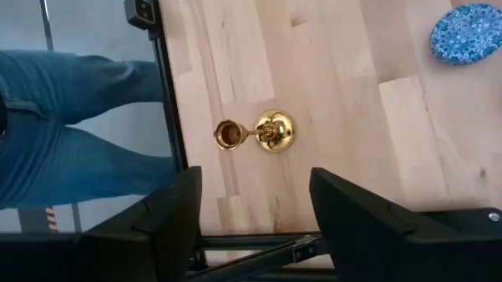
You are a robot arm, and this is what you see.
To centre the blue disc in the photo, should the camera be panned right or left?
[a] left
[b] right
b
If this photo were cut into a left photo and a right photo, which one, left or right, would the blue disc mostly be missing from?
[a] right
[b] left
b
